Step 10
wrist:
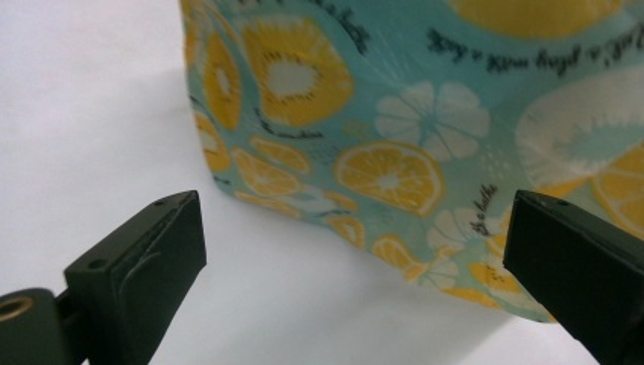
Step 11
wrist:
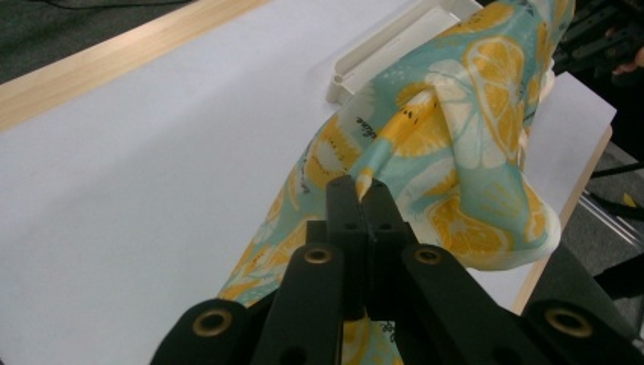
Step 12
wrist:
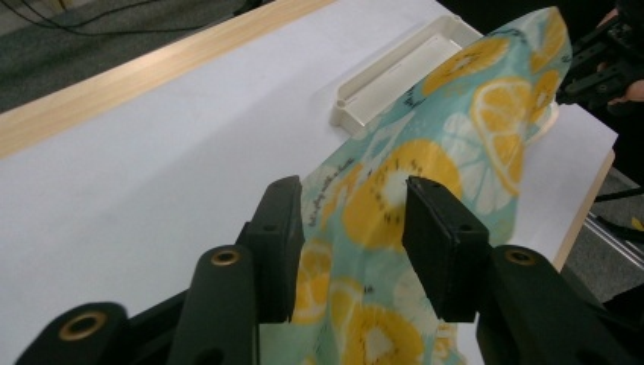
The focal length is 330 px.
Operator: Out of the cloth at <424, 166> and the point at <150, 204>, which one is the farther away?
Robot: The point at <150, 204>.
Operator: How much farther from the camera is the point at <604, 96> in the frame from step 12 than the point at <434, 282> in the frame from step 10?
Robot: 8.6 cm.
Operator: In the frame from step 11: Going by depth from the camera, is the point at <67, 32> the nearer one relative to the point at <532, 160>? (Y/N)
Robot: N.
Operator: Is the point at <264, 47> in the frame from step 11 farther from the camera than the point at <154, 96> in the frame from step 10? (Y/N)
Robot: Y.
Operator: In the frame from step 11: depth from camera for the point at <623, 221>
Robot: ~134.2 cm.
